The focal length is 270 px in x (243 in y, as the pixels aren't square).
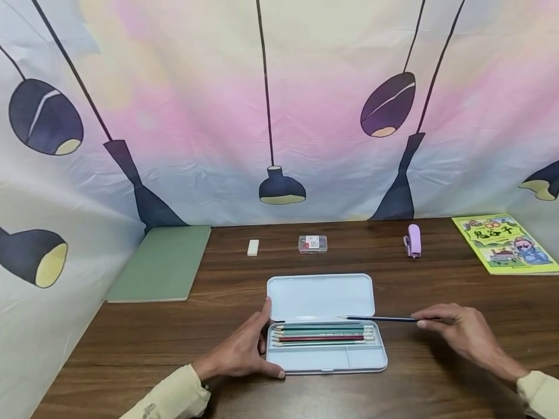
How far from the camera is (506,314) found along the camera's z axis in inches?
19.43

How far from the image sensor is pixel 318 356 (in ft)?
1.501

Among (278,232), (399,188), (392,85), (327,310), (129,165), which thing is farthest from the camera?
(278,232)

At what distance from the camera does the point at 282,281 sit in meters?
0.534

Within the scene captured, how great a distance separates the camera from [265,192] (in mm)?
644

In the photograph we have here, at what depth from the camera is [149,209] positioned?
706 millimetres

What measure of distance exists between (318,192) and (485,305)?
0.417 meters

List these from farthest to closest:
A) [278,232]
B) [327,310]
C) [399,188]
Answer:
[278,232] → [399,188] → [327,310]

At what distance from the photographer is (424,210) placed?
714mm

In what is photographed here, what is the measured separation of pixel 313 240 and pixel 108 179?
1.572 ft

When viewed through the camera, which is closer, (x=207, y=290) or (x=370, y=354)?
(x=370, y=354)

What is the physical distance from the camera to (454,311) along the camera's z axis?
40.9 cm

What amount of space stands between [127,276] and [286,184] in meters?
0.436

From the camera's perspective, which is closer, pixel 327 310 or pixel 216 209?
pixel 327 310

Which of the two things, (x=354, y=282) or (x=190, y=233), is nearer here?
(x=354, y=282)

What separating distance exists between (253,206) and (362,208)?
0.284 metres

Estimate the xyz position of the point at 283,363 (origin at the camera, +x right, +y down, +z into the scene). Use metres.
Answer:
(0.008, 0.282, 0.453)

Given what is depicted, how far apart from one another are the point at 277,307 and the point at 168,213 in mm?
395

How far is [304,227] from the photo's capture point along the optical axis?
0.759m

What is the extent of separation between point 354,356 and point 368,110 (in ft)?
1.540

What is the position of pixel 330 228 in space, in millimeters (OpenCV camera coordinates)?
(141, 57, 752)

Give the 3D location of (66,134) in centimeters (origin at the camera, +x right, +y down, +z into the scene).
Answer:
(-37.6, -14.7, 49.7)

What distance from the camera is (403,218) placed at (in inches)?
30.02
